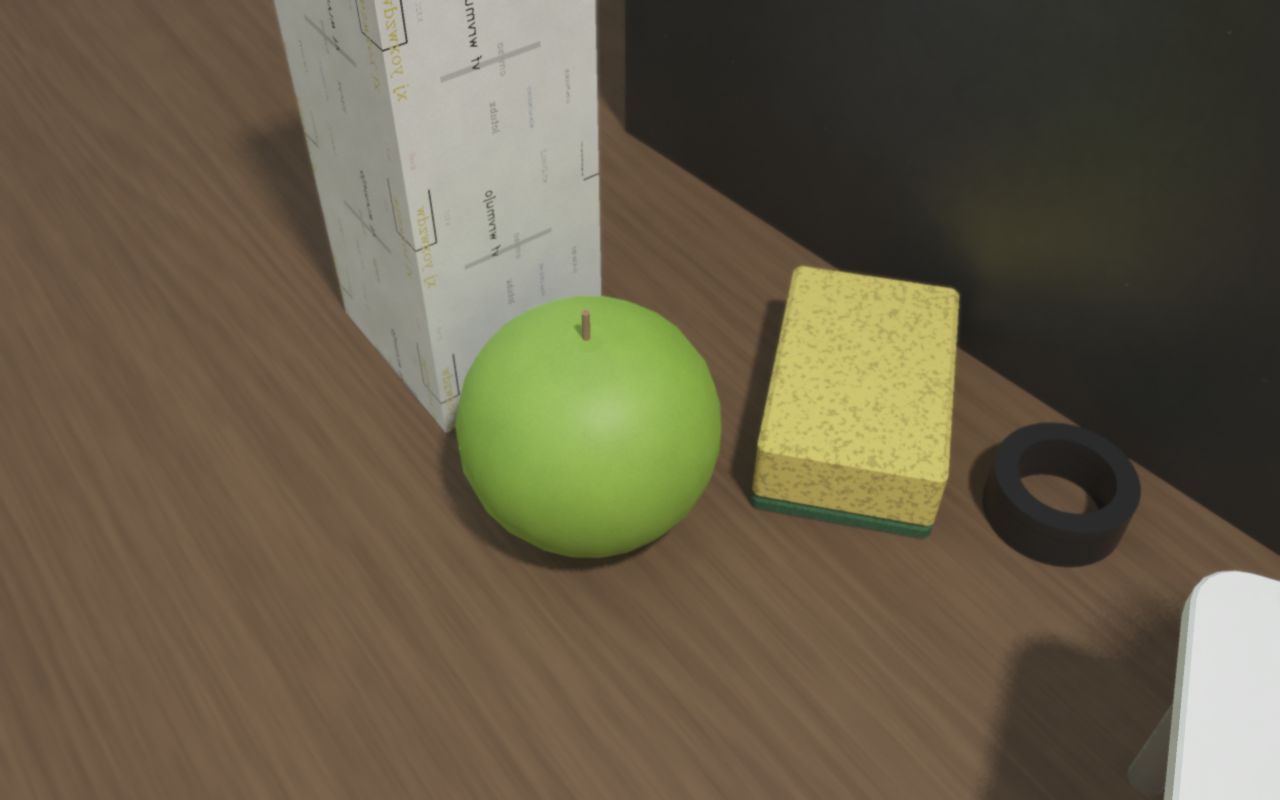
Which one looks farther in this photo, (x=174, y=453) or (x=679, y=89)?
(x=679, y=89)

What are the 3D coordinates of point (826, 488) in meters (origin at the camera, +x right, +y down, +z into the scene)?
(0.061, 0.029, 0.391)

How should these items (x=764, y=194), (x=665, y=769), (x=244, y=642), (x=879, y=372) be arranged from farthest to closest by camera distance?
(x=764, y=194) > (x=879, y=372) > (x=244, y=642) > (x=665, y=769)

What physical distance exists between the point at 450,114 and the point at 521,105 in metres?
0.02

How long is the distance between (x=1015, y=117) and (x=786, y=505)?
148 mm

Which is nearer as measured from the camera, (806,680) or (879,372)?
(806,680)

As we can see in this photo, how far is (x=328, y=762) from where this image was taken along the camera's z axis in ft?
1.12

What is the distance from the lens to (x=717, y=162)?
1.703 feet

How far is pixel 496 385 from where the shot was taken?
35.1cm

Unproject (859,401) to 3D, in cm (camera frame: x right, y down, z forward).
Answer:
(7.3, 0.1, 39.7)

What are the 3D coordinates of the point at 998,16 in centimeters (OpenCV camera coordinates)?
(11.3, -12.1, 37.5)

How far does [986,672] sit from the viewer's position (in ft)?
1.20

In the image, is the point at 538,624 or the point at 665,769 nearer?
the point at 665,769

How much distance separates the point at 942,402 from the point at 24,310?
35.5 centimetres

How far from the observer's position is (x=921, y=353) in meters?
0.41

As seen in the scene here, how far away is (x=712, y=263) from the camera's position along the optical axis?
49.6 centimetres

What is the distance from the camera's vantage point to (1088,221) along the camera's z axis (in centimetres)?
38.7

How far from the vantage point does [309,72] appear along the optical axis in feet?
1.24

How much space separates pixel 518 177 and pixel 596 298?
0.149 ft

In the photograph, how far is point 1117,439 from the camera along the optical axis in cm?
42.4

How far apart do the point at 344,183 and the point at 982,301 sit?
0.23 meters

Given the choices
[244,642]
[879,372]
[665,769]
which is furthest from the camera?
[879,372]

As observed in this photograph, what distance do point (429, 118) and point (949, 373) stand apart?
19.3cm
